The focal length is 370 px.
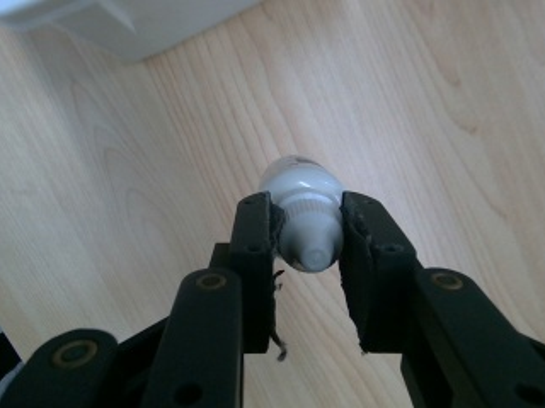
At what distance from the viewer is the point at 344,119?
0.24 meters

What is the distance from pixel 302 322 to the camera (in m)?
0.26

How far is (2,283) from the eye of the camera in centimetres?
25.1

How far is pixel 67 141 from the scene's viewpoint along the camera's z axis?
0.24 m

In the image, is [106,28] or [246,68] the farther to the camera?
[246,68]

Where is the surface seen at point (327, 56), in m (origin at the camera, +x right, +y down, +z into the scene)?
(0.035, -0.093, 0.232)

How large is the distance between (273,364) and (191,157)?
15.9 cm

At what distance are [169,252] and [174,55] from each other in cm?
12.8

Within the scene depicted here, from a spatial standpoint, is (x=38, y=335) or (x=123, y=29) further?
(x=38, y=335)

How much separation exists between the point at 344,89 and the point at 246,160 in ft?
0.26

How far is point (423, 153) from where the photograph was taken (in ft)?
0.80

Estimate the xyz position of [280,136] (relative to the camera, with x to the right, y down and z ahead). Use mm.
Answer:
(5, -44, 240)

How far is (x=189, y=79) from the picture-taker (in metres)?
0.23

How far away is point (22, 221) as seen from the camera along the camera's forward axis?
0.803ft

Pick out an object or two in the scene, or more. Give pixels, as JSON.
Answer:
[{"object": "small white plastic bottle", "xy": [304, 211]}]

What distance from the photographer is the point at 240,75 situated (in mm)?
233

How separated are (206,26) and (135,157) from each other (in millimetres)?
93
